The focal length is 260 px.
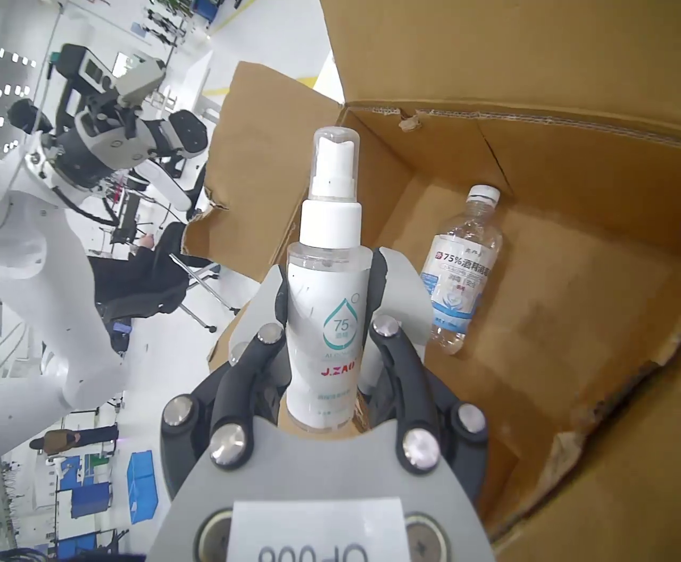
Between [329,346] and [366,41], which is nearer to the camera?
[329,346]

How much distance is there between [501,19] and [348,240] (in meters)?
0.147

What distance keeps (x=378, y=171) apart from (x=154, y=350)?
4145mm

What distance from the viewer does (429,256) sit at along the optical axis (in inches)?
10.89

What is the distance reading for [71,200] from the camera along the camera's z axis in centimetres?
28.2

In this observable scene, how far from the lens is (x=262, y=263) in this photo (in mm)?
315

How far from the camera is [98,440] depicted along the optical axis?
151.70 inches

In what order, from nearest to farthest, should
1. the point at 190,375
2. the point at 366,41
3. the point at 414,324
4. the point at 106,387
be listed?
the point at 414,324
the point at 366,41
the point at 106,387
the point at 190,375

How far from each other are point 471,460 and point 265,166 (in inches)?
11.70

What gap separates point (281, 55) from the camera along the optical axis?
2.235 metres

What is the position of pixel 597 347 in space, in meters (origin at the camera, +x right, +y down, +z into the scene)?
(0.224, 0.065, 0.201)

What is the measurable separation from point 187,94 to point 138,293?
1430 millimetres

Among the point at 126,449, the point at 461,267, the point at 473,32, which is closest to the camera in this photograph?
the point at 473,32

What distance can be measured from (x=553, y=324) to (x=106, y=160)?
1.608 ft

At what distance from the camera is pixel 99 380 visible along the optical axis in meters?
0.379

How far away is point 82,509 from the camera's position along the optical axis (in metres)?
3.292

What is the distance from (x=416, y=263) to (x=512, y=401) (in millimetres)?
181

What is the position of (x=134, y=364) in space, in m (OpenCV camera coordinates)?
(-3.217, 1.503, 3.961)

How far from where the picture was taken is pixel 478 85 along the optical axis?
154mm

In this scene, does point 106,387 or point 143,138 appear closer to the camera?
point 143,138

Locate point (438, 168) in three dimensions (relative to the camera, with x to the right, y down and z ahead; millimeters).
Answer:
(122, -120, 296)

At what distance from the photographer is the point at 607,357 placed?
0.640ft

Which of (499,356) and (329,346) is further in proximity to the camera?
(499,356)
